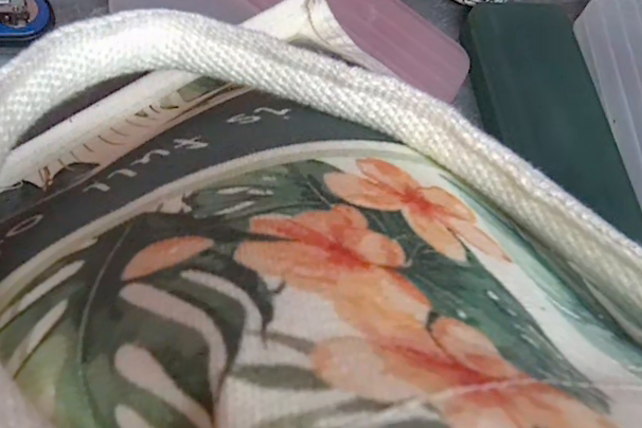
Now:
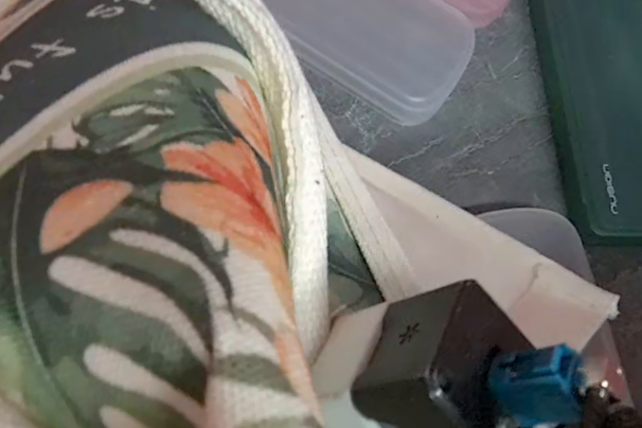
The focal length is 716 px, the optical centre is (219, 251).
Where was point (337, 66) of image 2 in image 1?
hidden
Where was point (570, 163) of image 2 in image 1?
hidden
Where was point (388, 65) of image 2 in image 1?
hidden
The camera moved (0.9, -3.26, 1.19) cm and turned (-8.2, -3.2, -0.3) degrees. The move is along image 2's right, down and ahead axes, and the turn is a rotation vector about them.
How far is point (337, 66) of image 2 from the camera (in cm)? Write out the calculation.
Same point in image 1: hidden, so can't triangulate
Estimated depth ≈ 41.1 cm
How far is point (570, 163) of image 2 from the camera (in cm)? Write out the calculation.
Same point in image 1: hidden, so can't triangulate
Estimated depth ≈ 39.7 cm
